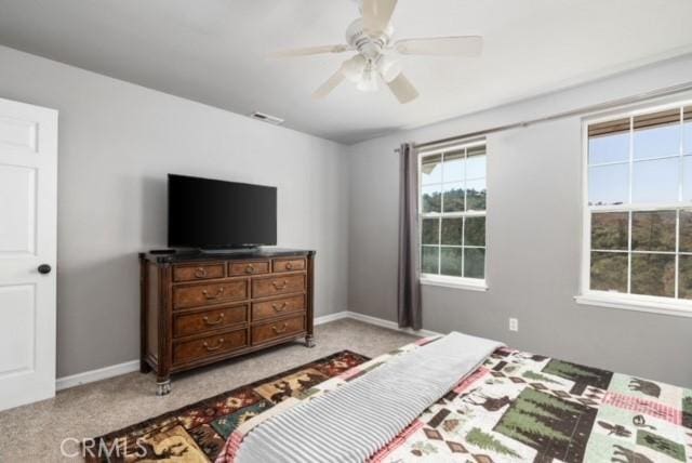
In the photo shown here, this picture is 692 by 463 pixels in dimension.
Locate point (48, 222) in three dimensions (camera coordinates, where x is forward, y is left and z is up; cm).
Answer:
(230, 216, 7)

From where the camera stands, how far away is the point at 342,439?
0.98 metres

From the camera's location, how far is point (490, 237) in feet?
10.7

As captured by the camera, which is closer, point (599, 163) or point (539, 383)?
point (539, 383)

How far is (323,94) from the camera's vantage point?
210 centimetres

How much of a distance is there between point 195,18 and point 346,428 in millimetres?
2341

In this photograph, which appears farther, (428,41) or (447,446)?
(428,41)

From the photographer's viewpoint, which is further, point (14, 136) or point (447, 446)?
point (14, 136)

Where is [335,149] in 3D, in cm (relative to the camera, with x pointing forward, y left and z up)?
(455, 15, 117)

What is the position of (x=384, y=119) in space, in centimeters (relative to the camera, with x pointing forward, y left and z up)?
(366, -44, 129)

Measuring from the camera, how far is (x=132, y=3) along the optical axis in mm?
1820

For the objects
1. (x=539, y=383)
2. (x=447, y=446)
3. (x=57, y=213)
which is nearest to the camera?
(x=447, y=446)

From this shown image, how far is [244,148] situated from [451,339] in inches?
114

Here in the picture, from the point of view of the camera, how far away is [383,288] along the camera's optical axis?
13.8ft

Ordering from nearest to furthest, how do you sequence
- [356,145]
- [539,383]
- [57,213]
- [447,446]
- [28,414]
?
[447,446] → [539,383] → [28,414] → [57,213] → [356,145]

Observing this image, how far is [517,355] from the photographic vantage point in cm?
178

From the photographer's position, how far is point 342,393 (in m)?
1.28

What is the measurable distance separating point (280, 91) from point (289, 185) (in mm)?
1300

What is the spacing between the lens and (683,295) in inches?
93.3

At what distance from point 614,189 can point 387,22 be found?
245 centimetres

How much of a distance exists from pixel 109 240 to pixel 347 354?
240cm

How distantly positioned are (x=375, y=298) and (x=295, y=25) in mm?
3258

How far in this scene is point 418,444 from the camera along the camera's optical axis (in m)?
1.01
